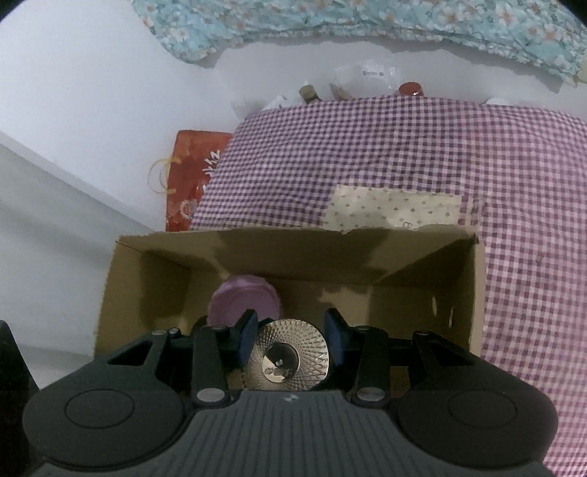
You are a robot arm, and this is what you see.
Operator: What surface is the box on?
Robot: A purple and white checked cloth
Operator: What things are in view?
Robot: Open box, purple round object, silvery perforated object, checked cloth, floral cloth, red packet
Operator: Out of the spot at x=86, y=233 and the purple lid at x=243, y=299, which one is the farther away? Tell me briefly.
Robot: The spot at x=86, y=233, by depth.
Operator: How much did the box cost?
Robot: Can't tell from the photo
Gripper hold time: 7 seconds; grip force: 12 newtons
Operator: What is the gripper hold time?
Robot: The gripper hold time is 7 seconds.
